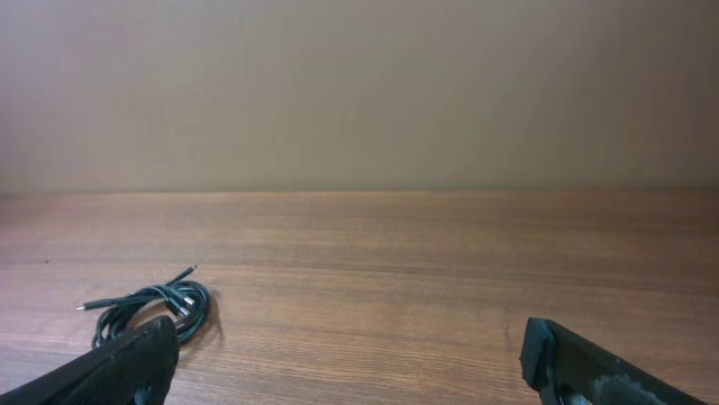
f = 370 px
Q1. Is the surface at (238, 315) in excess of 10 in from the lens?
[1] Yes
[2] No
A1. 1

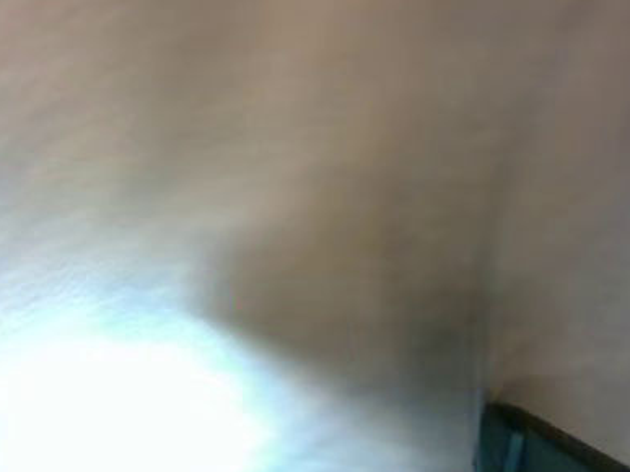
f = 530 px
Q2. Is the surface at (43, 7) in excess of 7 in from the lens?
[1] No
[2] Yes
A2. 1

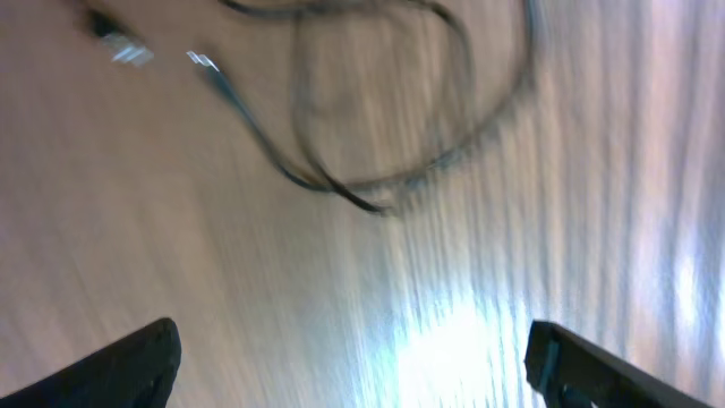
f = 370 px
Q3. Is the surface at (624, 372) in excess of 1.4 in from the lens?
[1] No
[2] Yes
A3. 2

